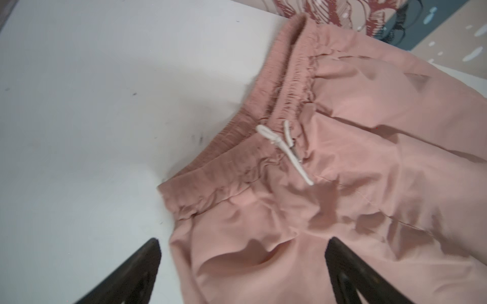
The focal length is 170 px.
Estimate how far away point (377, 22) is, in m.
0.289
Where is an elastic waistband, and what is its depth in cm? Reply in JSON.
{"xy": [227, 165], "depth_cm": 18.7}
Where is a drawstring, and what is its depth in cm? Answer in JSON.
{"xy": [264, 131], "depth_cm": 19.5}
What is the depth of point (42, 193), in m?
0.163
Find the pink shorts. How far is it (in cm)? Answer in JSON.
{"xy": [388, 122], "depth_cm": 26.4}
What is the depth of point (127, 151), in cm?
18.7
